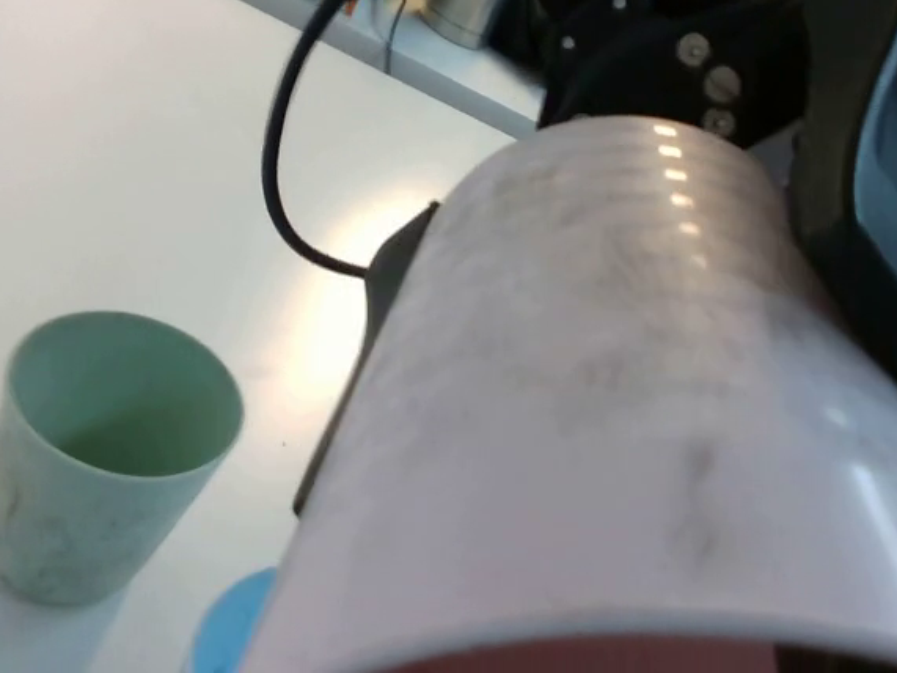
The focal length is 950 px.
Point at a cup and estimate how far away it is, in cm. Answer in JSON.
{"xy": [120, 412], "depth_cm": 38.5}
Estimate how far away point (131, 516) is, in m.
0.325
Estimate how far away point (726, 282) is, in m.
0.098
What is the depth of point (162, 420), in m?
0.387
